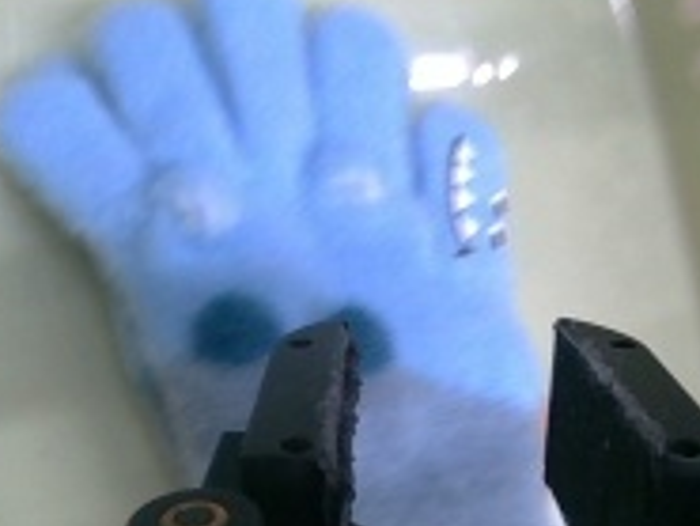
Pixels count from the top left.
The surface at (410,221) is at a depth of 15.1 cm.
From the viewpoint of this photo, the surface at (429,221) is 15.3 cm away.
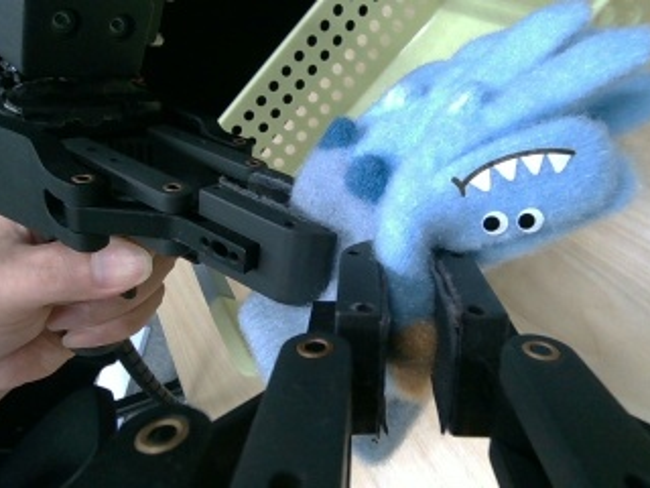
The surface at (350,21) is at a depth of 34.6 cm.
From the viewpoint of this photo, the surface at (638,70) is 7.5 cm away.
